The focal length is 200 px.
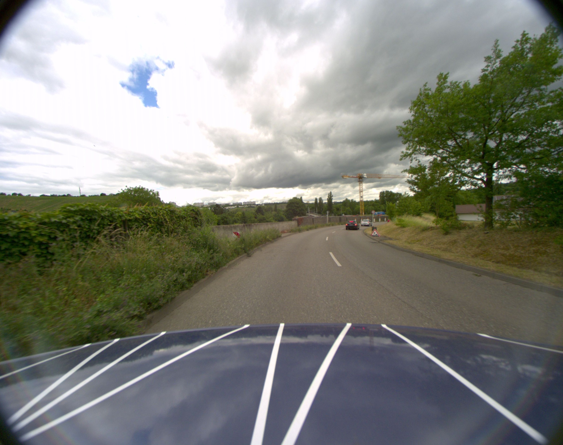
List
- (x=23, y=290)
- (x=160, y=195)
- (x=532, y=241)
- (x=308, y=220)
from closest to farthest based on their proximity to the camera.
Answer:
(x=23, y=290) → (x=532, y=241) → (x=308, y=220) → (x=160, y=195)

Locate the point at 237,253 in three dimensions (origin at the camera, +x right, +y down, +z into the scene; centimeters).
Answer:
(-185, 117, 804)

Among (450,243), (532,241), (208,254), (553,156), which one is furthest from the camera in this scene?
(450,243)

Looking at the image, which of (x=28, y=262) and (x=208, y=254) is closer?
(x=28, y=262)

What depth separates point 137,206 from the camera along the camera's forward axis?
58068mm

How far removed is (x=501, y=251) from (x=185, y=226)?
1118 centimetres

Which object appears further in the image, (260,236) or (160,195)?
(160,195)

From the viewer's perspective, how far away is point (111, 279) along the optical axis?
3305 mm

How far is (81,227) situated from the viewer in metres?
3.40

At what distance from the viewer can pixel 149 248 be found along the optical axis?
458 centimetres

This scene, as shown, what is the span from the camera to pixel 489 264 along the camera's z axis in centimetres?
688

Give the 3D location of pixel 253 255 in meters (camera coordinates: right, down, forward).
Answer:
(-1.30, 1.35, 8.73)

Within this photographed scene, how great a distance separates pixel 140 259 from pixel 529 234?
1215cm

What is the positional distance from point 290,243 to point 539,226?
1207 centimetres

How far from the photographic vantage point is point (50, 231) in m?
2.99

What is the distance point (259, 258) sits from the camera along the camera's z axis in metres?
9.07

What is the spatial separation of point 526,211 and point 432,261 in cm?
394

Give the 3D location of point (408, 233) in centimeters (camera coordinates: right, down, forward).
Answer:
(992, 69, 1556)

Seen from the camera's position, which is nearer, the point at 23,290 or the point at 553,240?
the point at 23,290

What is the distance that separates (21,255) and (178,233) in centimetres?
336

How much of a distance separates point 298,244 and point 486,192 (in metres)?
10.2

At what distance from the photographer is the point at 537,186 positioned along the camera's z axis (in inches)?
248

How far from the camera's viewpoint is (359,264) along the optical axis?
7.96 metres
